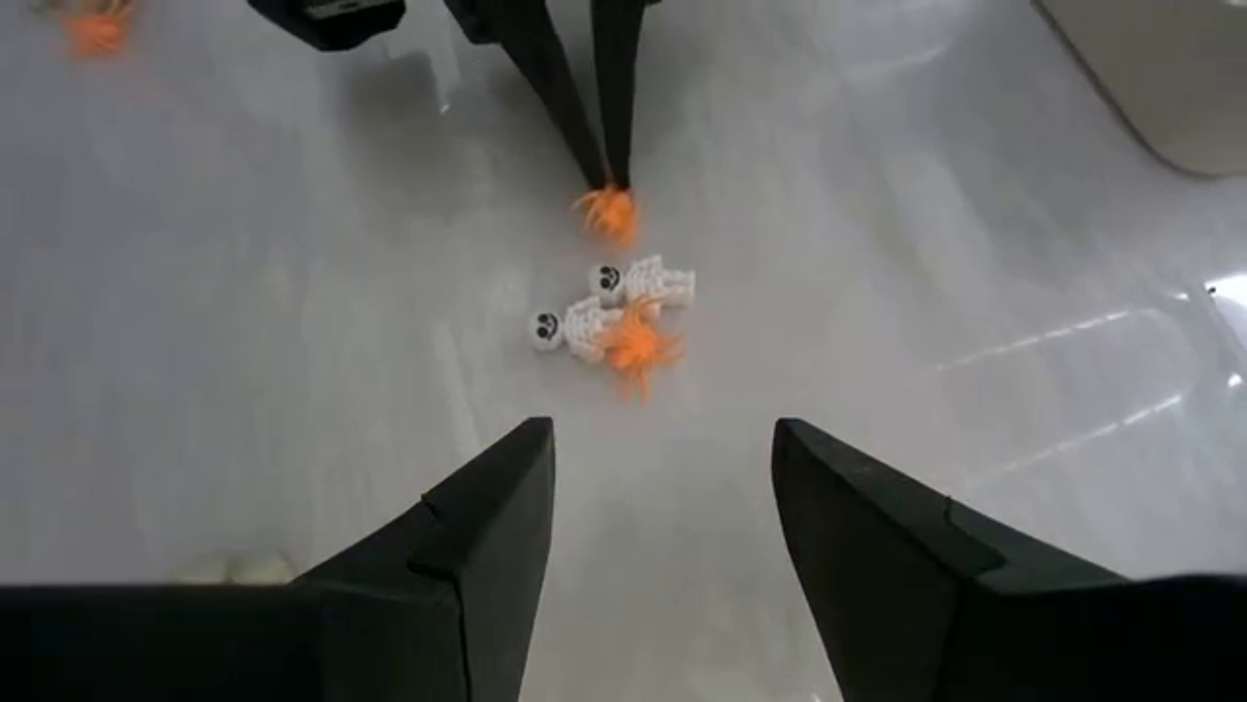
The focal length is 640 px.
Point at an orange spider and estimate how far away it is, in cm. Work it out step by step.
Position in the image: (638, 350)
Edge pixels: (613, 366), (665, 335)
Apparent size = √((665 - 613)² + (366 - 335)²) = 61 px
Real size ≈ 2.1 cm
Depth = focal length · real size / apparent size = 640 · 2.1 / 61 = 22.0 cm
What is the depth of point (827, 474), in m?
0.086
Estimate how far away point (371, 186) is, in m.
0.228
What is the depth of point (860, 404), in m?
0.203
